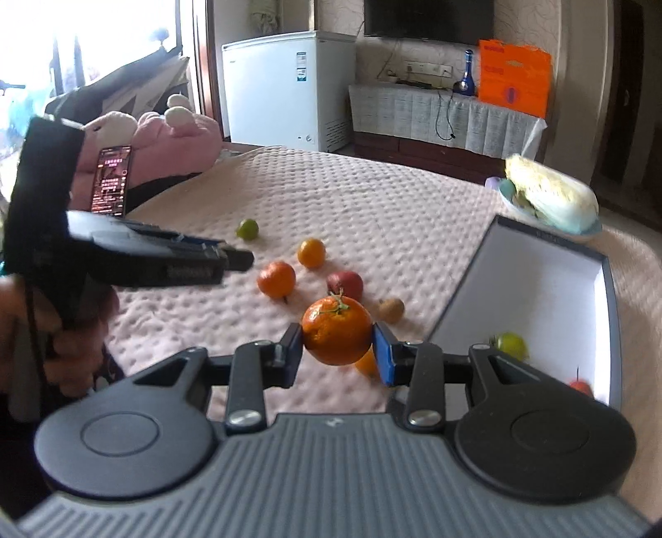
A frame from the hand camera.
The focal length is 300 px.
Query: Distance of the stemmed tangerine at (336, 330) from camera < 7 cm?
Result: nope
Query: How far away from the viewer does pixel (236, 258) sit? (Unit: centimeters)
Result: 22.4 cm
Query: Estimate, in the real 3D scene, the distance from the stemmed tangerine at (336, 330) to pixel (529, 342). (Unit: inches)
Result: 8.8 in
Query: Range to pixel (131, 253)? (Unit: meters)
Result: 0.127 m
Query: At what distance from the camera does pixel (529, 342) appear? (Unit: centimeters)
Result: 24.5 cm
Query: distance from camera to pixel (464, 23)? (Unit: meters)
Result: 1.449 m
